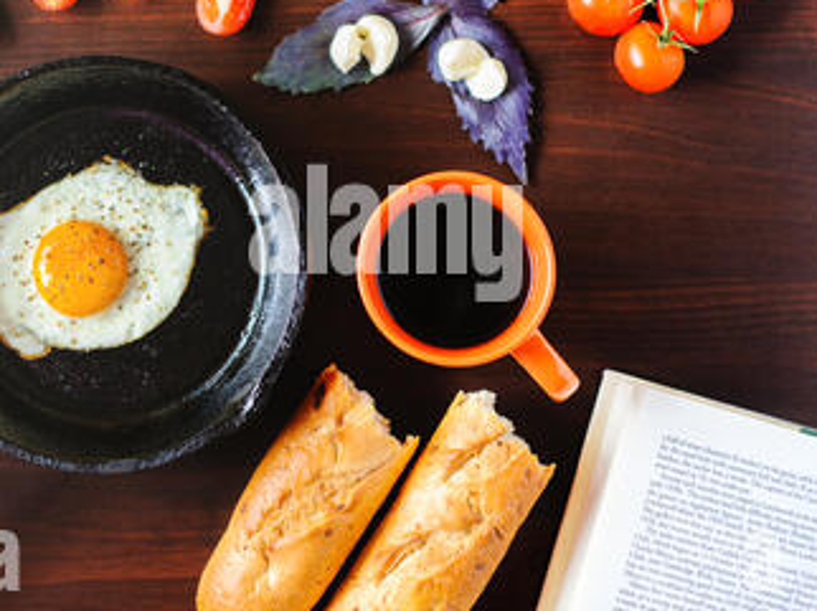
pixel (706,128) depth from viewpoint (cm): 62.6
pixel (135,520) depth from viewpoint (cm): 61.1
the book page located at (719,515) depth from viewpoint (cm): 62.0
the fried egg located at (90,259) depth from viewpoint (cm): 59.5
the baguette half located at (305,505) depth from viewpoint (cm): 57.9
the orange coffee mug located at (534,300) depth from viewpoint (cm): 58.1
